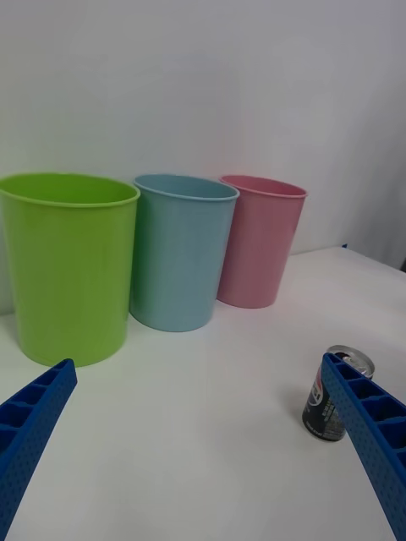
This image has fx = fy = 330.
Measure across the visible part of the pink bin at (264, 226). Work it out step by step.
Real size ~ 25.5 cm
Edge pixels: (260, 306), (264, 178)
Size in the image = sqrt((264 - 260)**2 + (306 - 178)**2) = 128 px
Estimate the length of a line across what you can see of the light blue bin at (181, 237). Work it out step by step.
Real size ~ 26.5 cm
Edge pixels: (171, 330), (188, 176)
Size in the image = sqrt((188 - 171)**2 + (330 - 176)**2) = 155 px
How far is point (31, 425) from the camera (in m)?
0.107
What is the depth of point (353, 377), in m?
0.131
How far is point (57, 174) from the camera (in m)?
0.466
